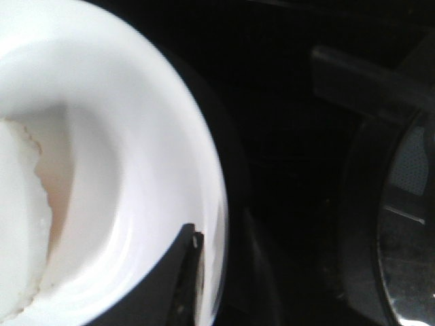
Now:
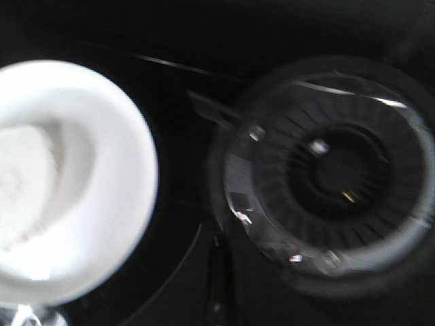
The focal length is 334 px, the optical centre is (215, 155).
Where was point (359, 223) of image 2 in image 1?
out of view
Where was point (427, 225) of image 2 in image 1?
out of view
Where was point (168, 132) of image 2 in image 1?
[251, 121]
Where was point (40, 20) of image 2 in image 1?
out of view
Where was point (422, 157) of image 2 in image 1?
out of view
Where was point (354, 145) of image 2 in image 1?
out of view
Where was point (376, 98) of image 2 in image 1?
out of view
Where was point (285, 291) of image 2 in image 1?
on the gripper
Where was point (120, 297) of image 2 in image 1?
out of view
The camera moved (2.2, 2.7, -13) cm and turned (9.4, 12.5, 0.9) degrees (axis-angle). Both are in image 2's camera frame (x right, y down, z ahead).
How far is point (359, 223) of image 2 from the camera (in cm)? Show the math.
Same point in image 1: out of view, so can't triangulate
Depth ≈ 22.3 cm
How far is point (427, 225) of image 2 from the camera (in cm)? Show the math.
Same point in image 1: out of view, so can't triangulate
Depth ≈ 23.9 cm
